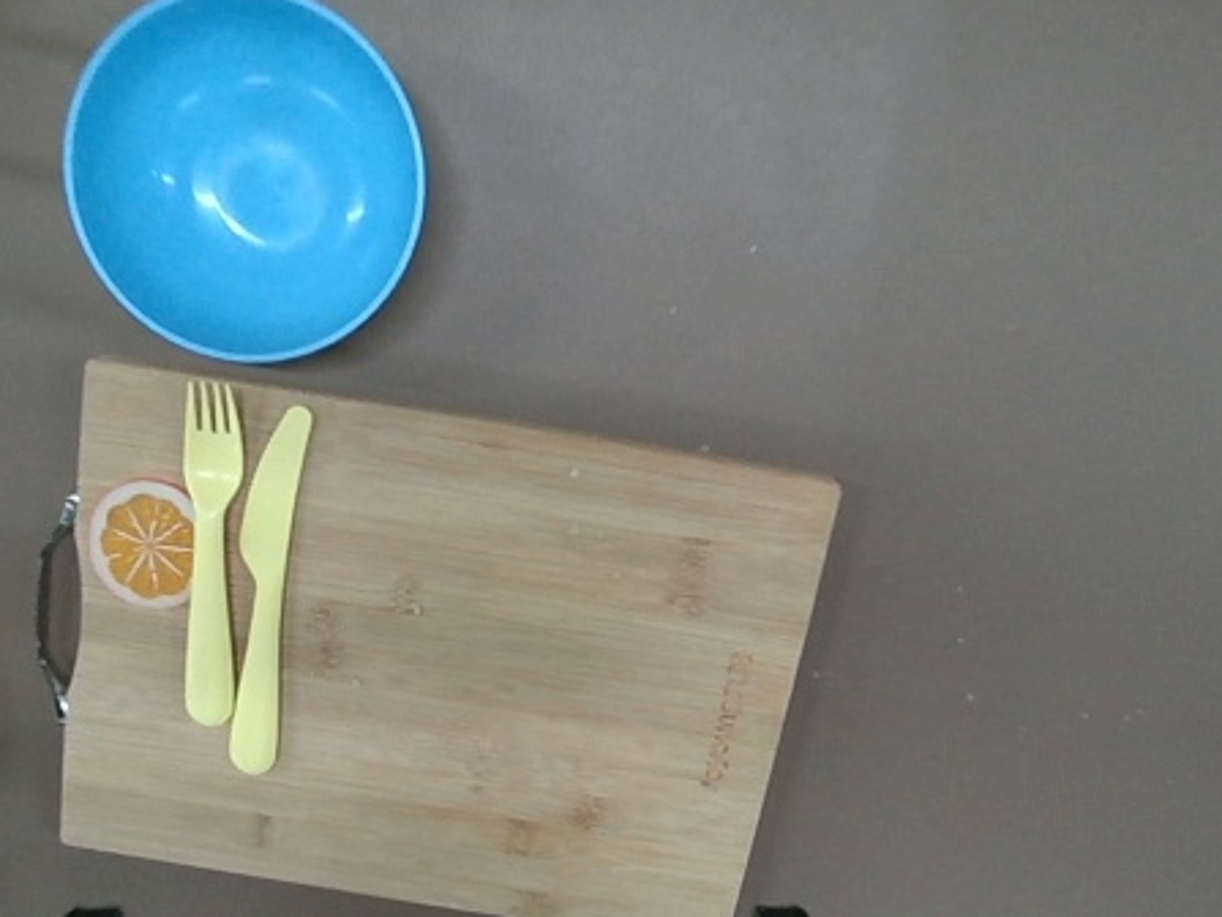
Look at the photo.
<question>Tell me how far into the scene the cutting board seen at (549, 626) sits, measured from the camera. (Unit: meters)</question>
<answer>Around 0.473 m.</answer>
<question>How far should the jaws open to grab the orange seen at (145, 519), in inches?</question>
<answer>Around 1.8 in.</answer>
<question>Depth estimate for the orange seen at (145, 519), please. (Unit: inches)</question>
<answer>Around 18.2 in.</answer>
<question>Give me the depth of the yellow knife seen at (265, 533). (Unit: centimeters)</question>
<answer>Around 46.2 cm.</answer>
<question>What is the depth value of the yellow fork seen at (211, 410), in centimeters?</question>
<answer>Around 44.8 cm.</answer>
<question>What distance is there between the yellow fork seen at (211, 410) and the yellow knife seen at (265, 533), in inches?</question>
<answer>Around 2.3 in.</answer>
